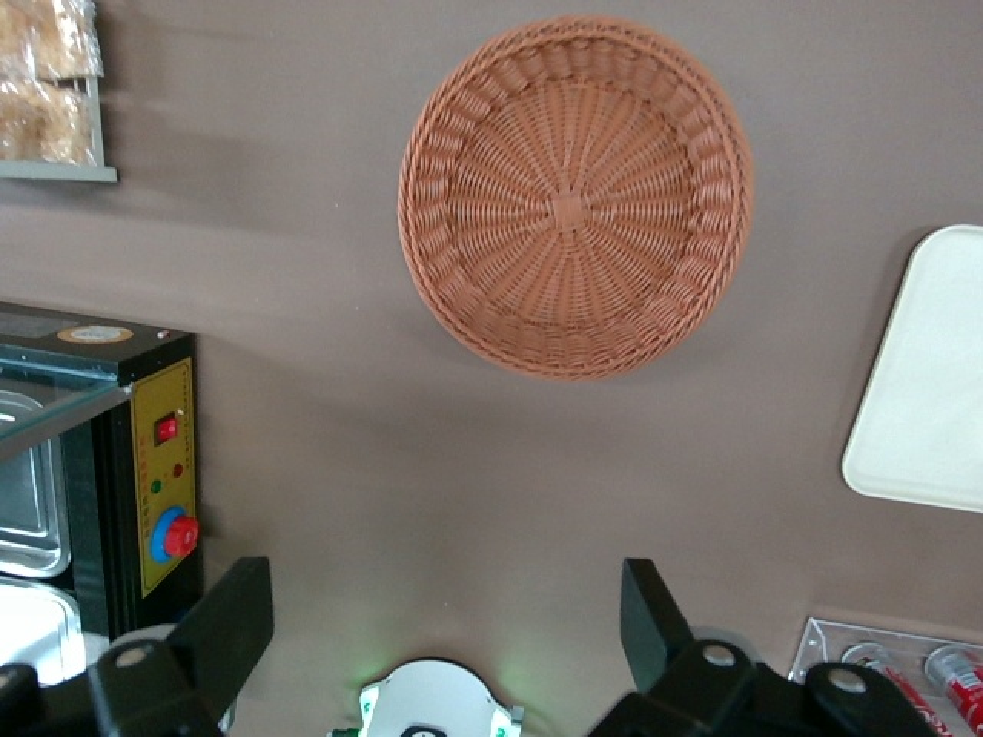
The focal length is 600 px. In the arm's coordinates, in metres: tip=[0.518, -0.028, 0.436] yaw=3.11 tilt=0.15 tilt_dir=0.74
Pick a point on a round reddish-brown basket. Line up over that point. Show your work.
Round reddish-brown basket: pixel (578, 188)
Going straight down, the gripper lands at: (528, 313)
Gap right in the image: about 0.044 m
Gap up in the image: about 0.114 m
Image right, in the arm's axes = (cos(yaw), sin(yaw)) = (cos(3.11), sin(3.11)) = (-1.000, 0.032)
Image up, in the arm's axes = (-sin(yaw), cos(yaw)) = (-0.032, -1.000)
Move = gap right * image right + gap up * image up = 0.044 * (-1.000, 0.032) + 0.114 * (-0.032, -1.000) = (-0.048, -0.113) m
Target = tip + move = (0.518, -0.028) + (-0.048, -0.113) = (0.470, -0.141) m
Length of the move = sqrt((-0.048)^2 + (-0.113)^2) = 0.123 m
Already lined up (within 0.02 m)? 0.123 >= 0.02, so no
